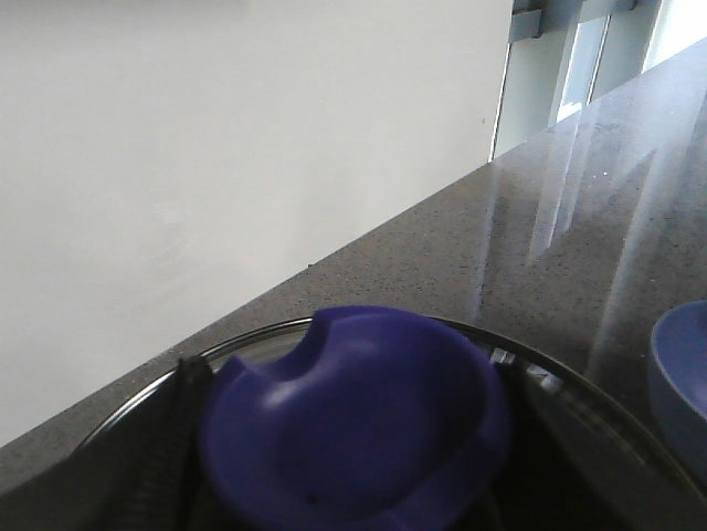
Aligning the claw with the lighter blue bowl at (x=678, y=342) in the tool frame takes 21cm to the right and 11cm down.
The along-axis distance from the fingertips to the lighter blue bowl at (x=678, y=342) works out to 21cm.
